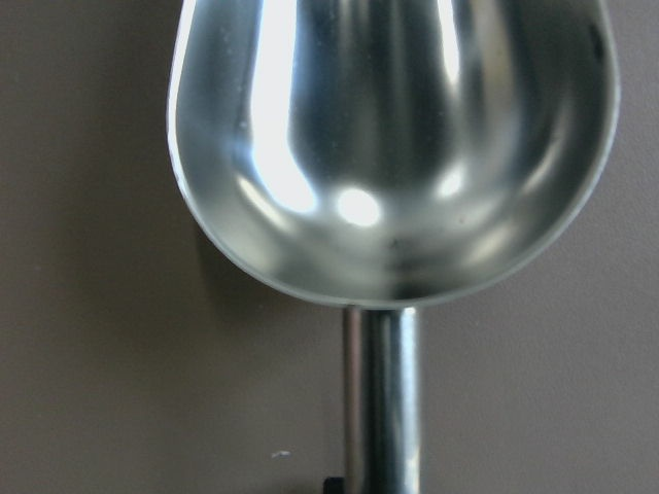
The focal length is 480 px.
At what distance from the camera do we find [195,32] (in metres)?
0.12

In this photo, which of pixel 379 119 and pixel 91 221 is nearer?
pixel 379 119

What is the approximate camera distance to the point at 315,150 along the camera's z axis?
0.13 metres

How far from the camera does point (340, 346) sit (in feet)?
0.50

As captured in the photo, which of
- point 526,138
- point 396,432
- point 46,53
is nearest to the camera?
point 396,432

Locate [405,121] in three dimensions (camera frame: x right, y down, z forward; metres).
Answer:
(0.020, -0.033, 0.128)

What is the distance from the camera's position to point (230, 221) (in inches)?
4.58

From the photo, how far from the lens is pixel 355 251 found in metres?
0.12

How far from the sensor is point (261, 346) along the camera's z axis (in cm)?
15.3

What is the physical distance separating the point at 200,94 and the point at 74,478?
0.435ft

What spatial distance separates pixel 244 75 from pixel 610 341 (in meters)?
0.14

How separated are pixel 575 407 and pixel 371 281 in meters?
0.09

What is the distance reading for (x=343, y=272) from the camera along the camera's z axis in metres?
0.12

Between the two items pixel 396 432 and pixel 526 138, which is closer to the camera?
pixel 396 432

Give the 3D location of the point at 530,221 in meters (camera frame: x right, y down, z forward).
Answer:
(0.049, -0.006, 0.117)

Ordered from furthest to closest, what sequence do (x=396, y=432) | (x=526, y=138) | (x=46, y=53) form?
(x=46, y=53) > (x=526, y=138) > (x=396, y=432)

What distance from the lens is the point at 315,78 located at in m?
0.13

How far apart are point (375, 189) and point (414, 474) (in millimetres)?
69

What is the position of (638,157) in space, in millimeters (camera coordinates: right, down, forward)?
(95, -27, 147)

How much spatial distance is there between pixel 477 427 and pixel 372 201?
84 mm

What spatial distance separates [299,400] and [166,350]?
46mm

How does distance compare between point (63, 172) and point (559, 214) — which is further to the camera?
point (63, 172)

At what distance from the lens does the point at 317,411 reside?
0.15 meters
